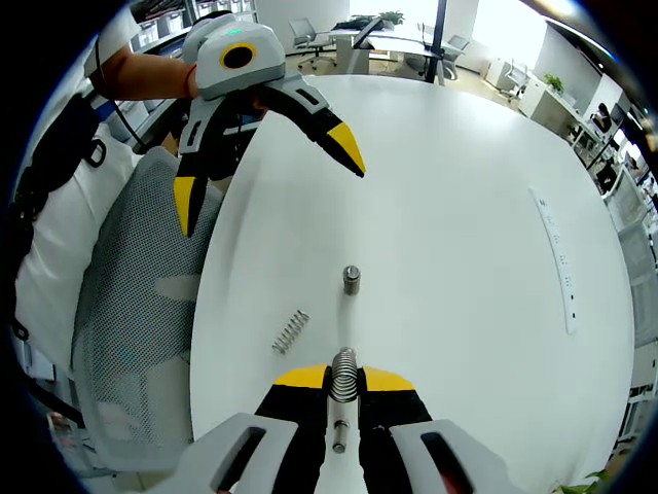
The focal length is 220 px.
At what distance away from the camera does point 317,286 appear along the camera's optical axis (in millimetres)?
243

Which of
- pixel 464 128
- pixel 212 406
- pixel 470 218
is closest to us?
pixel 212 406

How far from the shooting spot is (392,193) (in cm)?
28.8

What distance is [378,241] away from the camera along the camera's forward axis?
0.857 ft

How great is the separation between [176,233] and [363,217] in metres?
0.262

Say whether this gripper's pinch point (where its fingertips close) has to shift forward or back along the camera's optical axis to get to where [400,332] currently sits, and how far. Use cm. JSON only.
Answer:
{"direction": "forward", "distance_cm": 9.5}

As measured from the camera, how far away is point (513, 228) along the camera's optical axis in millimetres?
263

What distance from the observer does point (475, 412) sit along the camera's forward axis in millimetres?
176

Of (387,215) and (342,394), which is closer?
(342,394)

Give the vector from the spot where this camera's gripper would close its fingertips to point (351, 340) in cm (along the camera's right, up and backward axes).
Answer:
(1.0, -1.9, -9.5)

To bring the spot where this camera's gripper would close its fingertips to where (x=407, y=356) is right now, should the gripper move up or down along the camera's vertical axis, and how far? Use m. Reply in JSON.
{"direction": "down", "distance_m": 0.038}

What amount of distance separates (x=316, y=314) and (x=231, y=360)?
0.116 metres

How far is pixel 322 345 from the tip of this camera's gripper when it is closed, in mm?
99

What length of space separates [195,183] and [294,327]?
0.171 meters

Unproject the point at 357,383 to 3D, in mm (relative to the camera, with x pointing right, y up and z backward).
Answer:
(10, -60, -97)

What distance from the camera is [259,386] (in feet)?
0.665

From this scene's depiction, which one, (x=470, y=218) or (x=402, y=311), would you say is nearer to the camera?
(x=402, y=311)

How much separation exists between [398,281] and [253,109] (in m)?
0.249

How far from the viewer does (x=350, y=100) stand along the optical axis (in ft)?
1.311

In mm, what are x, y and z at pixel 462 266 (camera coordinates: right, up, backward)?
(157, -4, -245)

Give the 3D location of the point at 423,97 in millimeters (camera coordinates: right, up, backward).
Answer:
(221, 430, -413)

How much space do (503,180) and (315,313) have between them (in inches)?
15.77

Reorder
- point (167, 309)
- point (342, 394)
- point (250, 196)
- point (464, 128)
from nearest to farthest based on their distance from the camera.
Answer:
point (342, 394)
point (167, 309)
point (250, 196)
point (464, 128)

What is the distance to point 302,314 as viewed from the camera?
22.9 centimetres

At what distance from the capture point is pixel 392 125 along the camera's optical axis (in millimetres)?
355

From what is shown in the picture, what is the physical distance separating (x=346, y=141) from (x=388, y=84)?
0.502 metres
